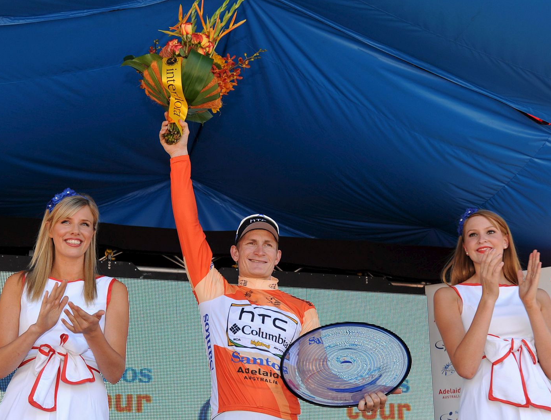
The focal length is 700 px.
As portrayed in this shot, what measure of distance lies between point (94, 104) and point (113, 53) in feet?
1.34

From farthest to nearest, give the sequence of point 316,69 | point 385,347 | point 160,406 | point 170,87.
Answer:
point 160,406 > point 316,69 > point 170,87 > point 385,347

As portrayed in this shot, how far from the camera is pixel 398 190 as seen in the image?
13.1 ft

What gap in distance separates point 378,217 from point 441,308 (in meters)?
1.71

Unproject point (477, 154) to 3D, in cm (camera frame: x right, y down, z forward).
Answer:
(100, -28, 345)

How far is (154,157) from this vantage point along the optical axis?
416 centimetres

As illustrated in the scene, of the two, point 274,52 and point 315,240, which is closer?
point 274,52

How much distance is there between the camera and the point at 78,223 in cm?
269

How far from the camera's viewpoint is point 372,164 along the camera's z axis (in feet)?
12.4

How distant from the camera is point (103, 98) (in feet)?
11.3

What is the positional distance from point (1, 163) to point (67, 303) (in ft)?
5.18

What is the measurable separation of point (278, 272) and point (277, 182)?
71cm

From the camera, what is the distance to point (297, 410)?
2.73 meters

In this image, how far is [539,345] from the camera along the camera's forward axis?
2598mm

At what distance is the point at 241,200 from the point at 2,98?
1807 mm

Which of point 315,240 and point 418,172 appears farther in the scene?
point 315,240

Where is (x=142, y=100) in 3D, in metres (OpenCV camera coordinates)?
(-0.68, -0.56, 3.55)

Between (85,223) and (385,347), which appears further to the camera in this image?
(85,223)

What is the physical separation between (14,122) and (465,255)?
2.24m

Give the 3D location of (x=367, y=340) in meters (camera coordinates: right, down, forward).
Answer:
(0.30, 0.43, 2.29)

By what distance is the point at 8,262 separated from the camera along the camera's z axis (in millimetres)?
4207

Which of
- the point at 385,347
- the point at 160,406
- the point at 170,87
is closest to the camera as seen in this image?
the point at 385,347

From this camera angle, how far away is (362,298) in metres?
4.75
